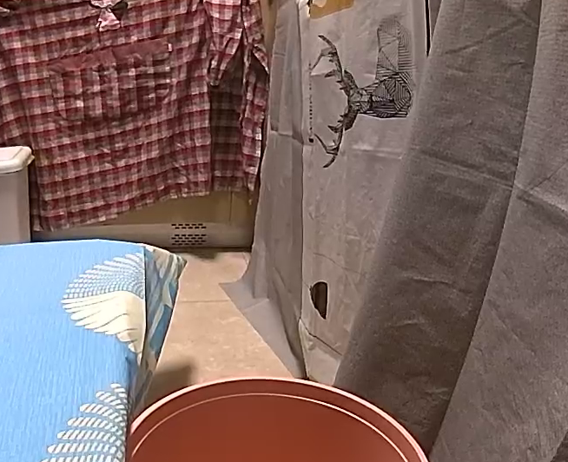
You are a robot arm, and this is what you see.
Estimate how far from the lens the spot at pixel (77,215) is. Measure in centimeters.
138.0 cm.
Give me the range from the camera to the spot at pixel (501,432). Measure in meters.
0.387 m.
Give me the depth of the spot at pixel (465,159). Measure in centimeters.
45.9 cm.
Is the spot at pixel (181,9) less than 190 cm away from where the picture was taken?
Yes.
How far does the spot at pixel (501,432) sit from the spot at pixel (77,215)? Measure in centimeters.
125.4 cm.
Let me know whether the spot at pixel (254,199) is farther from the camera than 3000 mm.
No.
